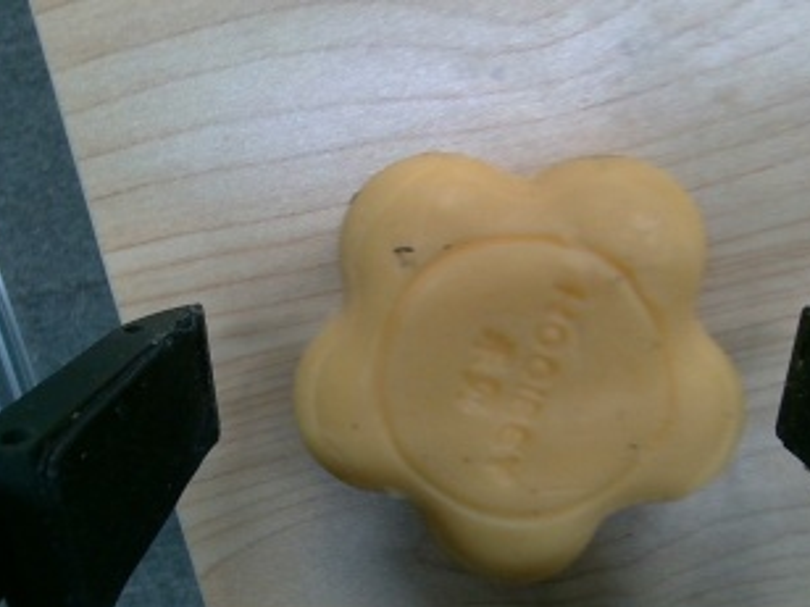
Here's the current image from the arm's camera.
1. Compared to 1 inch, is the orange flower-shaped soap wider?
1. Yes
2. No
1.
